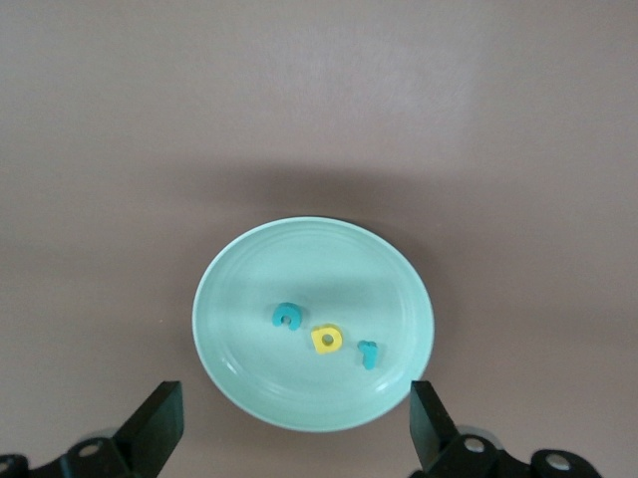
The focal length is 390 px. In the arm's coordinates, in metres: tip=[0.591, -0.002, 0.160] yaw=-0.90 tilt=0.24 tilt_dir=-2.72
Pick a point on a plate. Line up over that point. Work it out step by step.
Plate: pixel (349, 281)
Going straight down, the gripper lands at: (321, 256)
Gap right in the image ≈ 0.023 m
Gap up in the image ≈ -0.022 m
Image right, in the arm's axes = (cos(yaw), sin(yaw)) = (cos(-0.90), sin(-0.90)) = (0.622, -0.783)
Image up, in the arm's axes = (-sin(yaw), cos(yaw)) = (0.783, 0.622)
Move = gap right × image right + gap up × image up = 0.023 × (0.622, -0.783) + (-0.022) × (0.783, 0.622) = (-0.003, -0.032) m
Goal = tip + move = (0.591, -0.002) + (-0.003, -0.032) = (0.588, -0.034) m
Distance to move = √((-0.003)² + (-0.032)²) = 0.032 m
Lined up already (within 0.02 m)? 0.032 ≥ 0.02, so no
